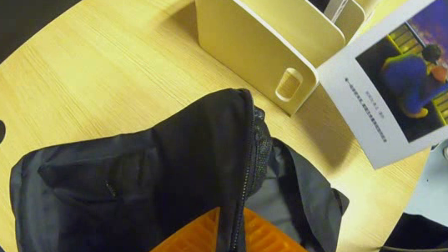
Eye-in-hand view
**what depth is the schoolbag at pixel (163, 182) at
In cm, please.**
34.4

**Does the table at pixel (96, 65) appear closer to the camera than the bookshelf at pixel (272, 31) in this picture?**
no

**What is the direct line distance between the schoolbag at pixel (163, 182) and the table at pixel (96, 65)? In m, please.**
0.298

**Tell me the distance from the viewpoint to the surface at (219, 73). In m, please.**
0.469

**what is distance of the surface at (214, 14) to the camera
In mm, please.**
361

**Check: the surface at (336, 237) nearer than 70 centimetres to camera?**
yes

